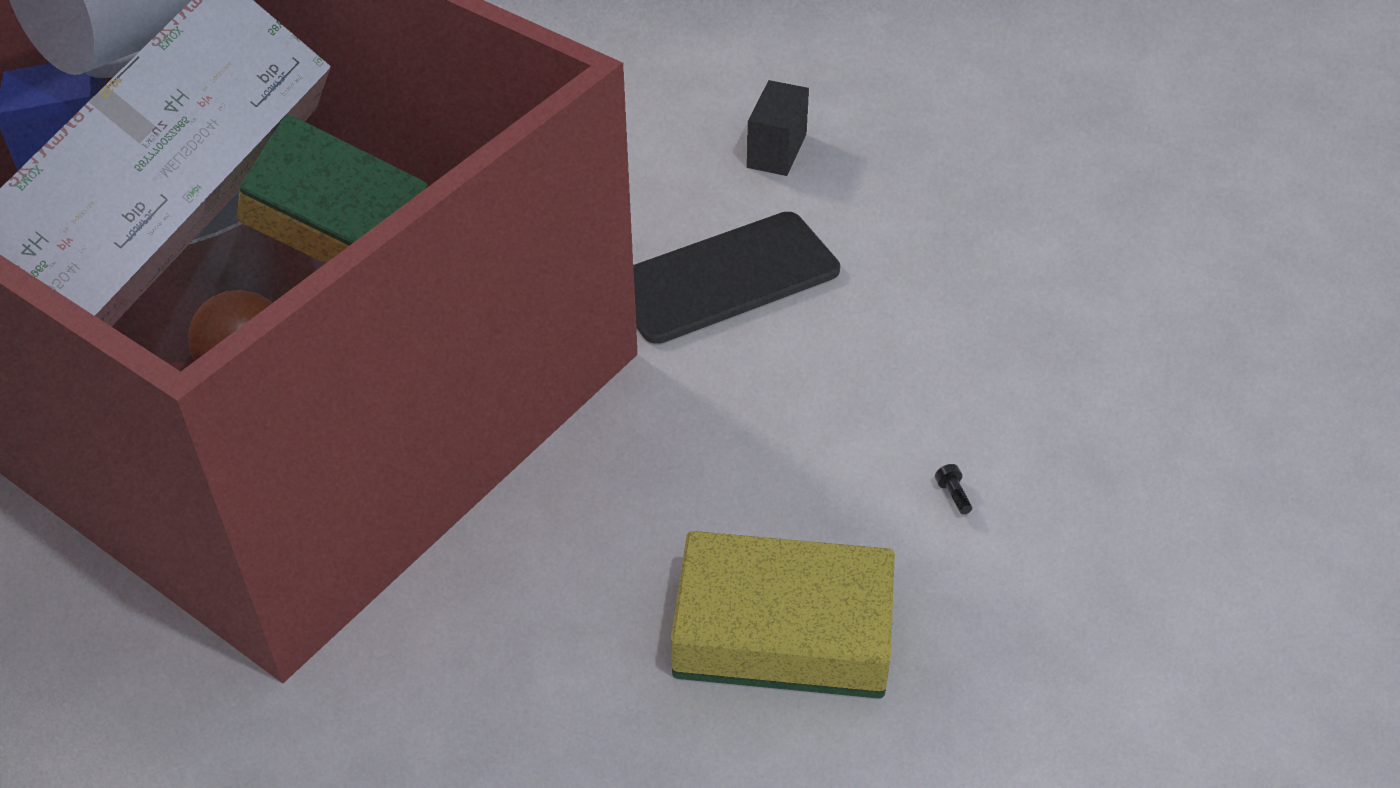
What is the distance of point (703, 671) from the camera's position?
80.7 cm

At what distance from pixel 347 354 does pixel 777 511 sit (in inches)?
10.91

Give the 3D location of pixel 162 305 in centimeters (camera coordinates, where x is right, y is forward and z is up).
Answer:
(-32.3, 93.3, 5.3)

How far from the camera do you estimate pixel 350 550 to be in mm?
811

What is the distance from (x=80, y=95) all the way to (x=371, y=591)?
0.337 m

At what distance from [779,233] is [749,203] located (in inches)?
1.80

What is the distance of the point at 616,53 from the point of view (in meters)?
1.198

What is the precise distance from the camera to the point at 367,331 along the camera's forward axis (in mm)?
739

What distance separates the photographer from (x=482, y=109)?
0.899m

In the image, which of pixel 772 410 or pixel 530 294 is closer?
pixel 530 294

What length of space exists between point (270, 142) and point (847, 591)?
393mm

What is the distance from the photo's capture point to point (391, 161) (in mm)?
995

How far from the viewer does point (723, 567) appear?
0.820 metres

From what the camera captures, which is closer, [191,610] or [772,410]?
[191,610]

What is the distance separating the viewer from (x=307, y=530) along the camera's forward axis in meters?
0.772

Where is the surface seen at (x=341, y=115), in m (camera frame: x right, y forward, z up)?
(-0.231, 0.999, 0.179)

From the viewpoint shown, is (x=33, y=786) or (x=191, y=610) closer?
(x=33, y=786)
